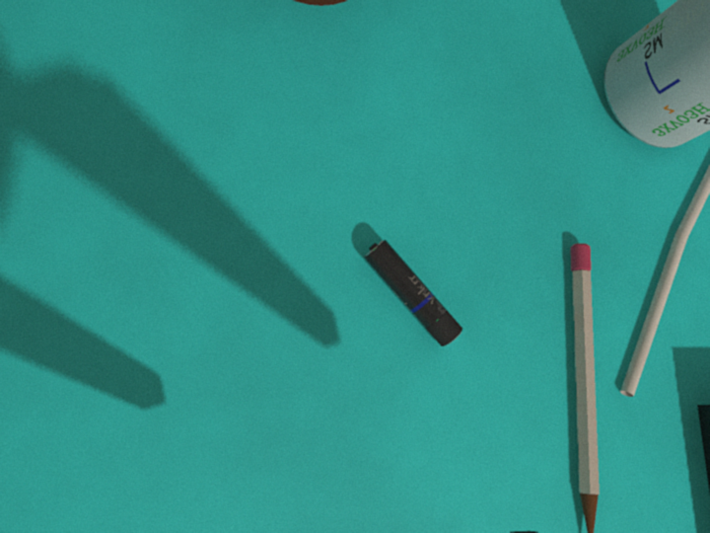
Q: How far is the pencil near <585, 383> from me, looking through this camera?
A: Relative to the camera, the pencil near <585, 383> sits at a depth of 24.5 centimeters.
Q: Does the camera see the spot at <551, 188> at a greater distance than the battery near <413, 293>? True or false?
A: true
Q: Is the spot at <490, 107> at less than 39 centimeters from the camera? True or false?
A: true
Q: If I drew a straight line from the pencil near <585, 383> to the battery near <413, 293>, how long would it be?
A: Between the pencil near <585, 383> and the battery near <413, 293>, the distance is 7.8 centimeters.
